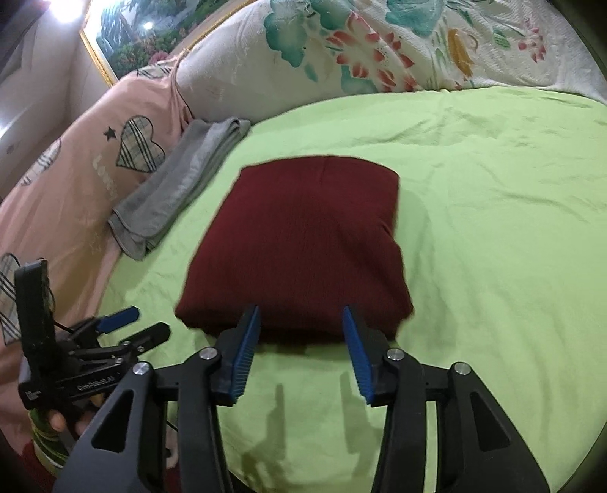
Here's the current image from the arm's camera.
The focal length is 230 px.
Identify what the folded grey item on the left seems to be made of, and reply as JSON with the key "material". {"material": "fabric"}
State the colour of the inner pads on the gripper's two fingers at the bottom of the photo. The pads on the gripper's fingers are blue.
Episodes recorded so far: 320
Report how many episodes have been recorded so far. 320 episodes
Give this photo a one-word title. Laundry
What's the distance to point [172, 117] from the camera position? That's 63 centimeters.
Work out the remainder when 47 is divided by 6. The remainder is 5
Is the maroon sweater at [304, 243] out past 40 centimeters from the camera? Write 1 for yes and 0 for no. 0
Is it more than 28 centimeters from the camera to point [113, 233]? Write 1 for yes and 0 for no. 1
